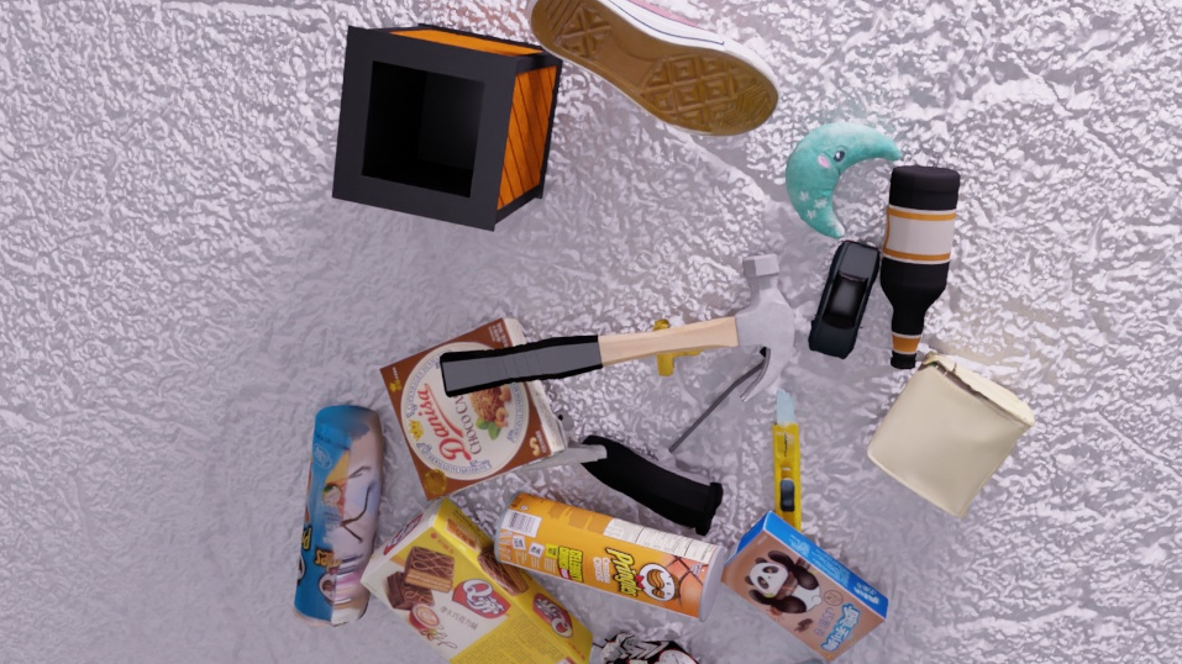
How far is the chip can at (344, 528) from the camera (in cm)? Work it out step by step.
Edge pixels: (354, 405), (327, 625)
True span across the line of sight ≈ 23.0 cm
Span in pixels = √((354 − 327)² + (625 − 405)²) = 222 px
Focal length ≈ 1130 px
Distance = focal length × true span ÷ span in pixels = 1130 × 23.0 ÷ 222 = 117.1 cm
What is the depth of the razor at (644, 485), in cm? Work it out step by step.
Edge pixels: (582, 440), (723, 498)
True span across the line of sight ≈ 15.0 cm
Span in pixels = √((723 − 582)² + (498 − 440)²) = 152 px
Distance = focal length × true span ÷ span in pixels = 1130 × 15.0 ÷ 152 = 111.5 cm
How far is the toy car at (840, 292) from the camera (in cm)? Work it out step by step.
Edge pixels: (863, 242), (826, 355)
True span across the line of sight ≈ 11.0 cm
Span in pixels = √((863 − 826)² + (355 − 242)²) = 119 px
Distance = focal length × true span ÷ span in pixels = 1130 × 11.0 ÷ 119 = 104.5 cm
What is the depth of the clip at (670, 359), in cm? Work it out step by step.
Edge pixels: (659, 319), (688, 355)
True span across the line of sight ≈ 4.5 cm
Span in pixels = √((688 − 659)² + (355 − 319)²) = 46 px
Distance = focal length × true span ÷ span in pixels = 1130 × 4.5 ÷ 46 = 110.5 cm
